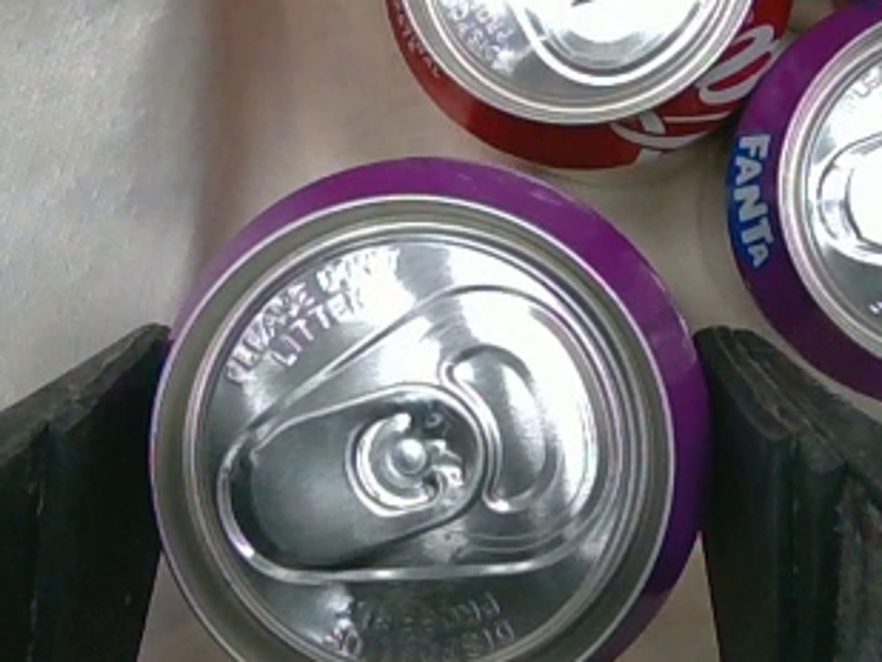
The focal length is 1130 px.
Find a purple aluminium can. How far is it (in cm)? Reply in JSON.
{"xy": [429, 412], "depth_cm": 11.7}
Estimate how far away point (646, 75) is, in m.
0.158
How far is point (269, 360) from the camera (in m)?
0.118
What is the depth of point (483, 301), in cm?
11.9
